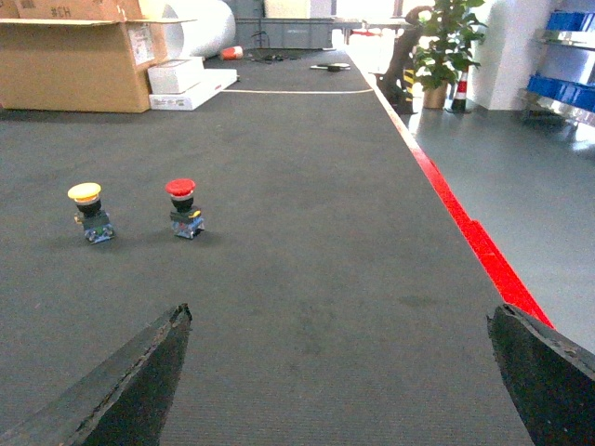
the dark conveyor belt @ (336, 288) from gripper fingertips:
34.6 cm
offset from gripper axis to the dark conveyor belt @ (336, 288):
2.5 cm right / 21.1 cm down
